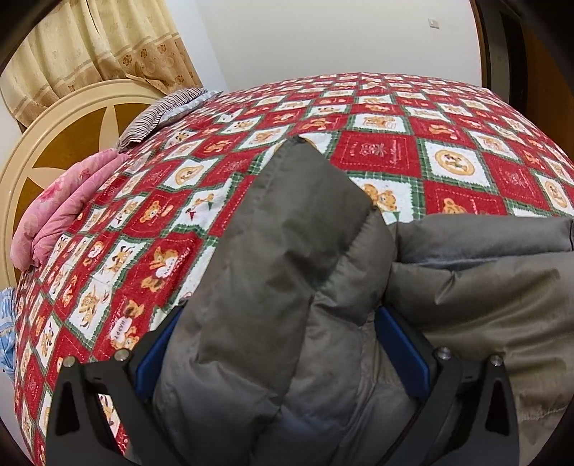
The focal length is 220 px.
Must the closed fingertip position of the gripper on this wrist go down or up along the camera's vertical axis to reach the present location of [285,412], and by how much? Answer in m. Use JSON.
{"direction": "down", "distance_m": 0.022}

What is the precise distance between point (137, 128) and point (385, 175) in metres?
1.143

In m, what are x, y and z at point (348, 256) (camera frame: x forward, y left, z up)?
(0.086, -0.028, -0.005)

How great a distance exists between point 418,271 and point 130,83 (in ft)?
5.444

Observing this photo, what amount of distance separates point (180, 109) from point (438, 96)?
1115mm

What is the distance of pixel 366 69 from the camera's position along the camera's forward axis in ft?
4.260

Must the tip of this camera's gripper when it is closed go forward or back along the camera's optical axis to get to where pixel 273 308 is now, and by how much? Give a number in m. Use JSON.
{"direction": "back", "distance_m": 0.064}

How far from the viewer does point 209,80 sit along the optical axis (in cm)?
154.1

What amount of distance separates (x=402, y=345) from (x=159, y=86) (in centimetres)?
175.3

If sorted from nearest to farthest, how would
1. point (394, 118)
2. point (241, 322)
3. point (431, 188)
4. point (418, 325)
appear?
point (241, 322) → point (418, 325) → point (431, 188) → point (394, 118)

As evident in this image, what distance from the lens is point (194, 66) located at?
1.336m

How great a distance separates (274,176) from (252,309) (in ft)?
0.154

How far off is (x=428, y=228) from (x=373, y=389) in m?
0.077

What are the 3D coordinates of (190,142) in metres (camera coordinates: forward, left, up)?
(0.435, 0.205, 0.232)

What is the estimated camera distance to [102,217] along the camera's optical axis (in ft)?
1.144

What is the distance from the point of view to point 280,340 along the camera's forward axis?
6.6 cm

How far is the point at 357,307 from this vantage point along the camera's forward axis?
3.29 inches

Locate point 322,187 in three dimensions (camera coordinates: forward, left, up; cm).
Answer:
(8.0, -1.6, 2.1)

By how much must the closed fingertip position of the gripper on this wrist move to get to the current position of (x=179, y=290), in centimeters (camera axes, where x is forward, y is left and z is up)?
(3.7, 8.4, -0.3)

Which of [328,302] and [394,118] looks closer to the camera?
[328,302]

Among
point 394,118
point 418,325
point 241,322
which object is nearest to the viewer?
point 241,322

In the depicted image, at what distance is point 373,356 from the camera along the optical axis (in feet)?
0.262

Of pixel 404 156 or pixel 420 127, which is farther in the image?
pixel 420 127

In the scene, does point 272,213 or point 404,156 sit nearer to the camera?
point 272,213

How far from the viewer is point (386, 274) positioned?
9.2cm

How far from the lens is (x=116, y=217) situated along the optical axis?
31.3 centimetres

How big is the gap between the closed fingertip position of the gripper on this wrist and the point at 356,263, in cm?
6.1
